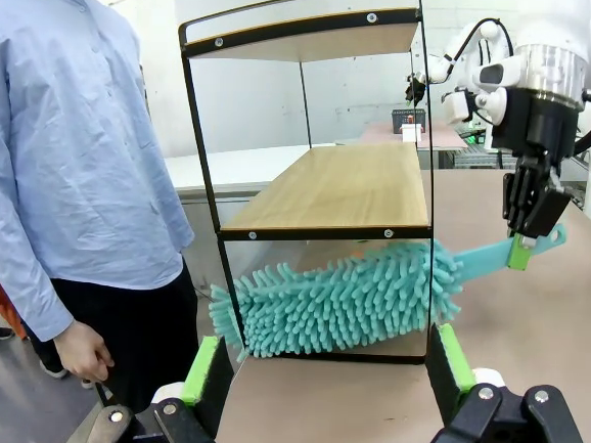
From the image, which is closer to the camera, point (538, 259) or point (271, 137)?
point (538, 259)

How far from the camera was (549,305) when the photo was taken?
396mm

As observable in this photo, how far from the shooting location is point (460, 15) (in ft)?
8.949

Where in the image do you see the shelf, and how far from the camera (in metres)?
(330, 186), 0.441 metres

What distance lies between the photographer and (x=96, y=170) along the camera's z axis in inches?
20.03

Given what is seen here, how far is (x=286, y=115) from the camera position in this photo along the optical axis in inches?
128.51

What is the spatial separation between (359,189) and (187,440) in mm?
366

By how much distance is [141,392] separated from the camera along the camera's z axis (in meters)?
0.614

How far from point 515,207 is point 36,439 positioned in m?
1.821

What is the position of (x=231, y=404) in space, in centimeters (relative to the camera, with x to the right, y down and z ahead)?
(-6.7, 18.6, 34.1)

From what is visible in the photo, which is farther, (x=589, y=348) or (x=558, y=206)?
(x=589, y=348)

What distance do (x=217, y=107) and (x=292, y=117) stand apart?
1.343 metres

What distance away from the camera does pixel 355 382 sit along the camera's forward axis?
0.351 m

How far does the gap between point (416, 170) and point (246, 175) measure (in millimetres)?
889

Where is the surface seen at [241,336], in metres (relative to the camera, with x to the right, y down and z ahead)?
(-0.057, 0.120, 0.371)

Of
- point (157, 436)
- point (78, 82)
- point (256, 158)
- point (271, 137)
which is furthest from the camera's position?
point (271, 137)

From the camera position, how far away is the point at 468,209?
2.391 ft

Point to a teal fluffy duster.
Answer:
(338, 300)

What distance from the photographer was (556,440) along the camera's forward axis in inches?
2.55
